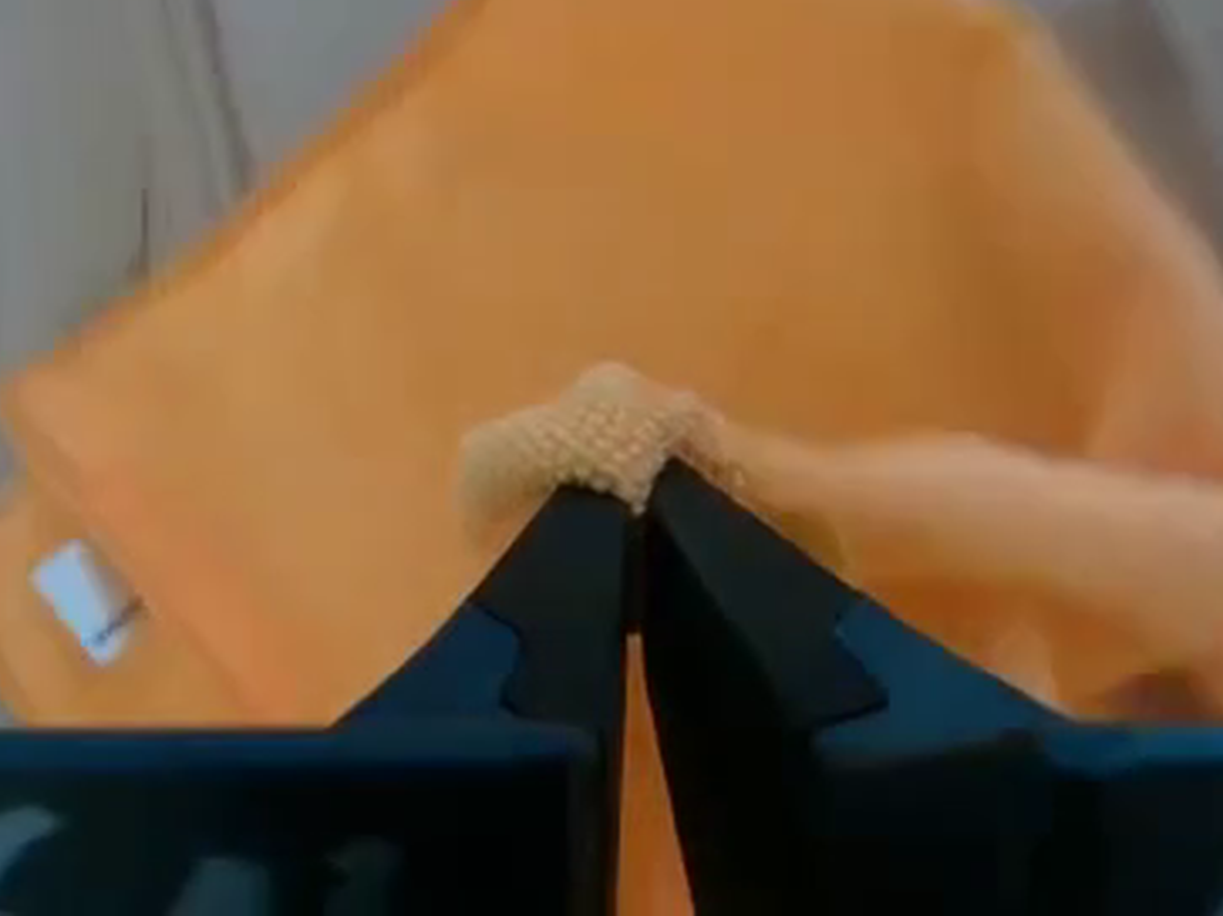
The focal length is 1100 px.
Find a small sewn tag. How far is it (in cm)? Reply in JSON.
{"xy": [75, 580], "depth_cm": 19.8}
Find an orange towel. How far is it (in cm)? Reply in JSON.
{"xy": [726, 163], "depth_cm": 17.6}
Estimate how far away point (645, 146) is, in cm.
17.9
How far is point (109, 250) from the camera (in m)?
0.214
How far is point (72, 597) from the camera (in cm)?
19.8
